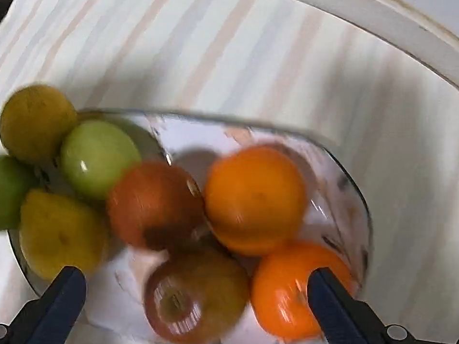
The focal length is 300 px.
Told to pick the object farther left in the photo, which should the robot choose: the yellow fruit at pixel (38, 116) or the brownish fruit at pixel (155, 205)?
Answer:
the yellow fruit
If this photo were printed as a transparency, would the brownish fruit at pixel (155, 205) appear on the left or right when viewed face-up?
Answer:
left
Which side of the yellow fruit at pixel (38, 116) do I nudge, right or left, so it ends up closer to the middle of the image?
Answer:
left
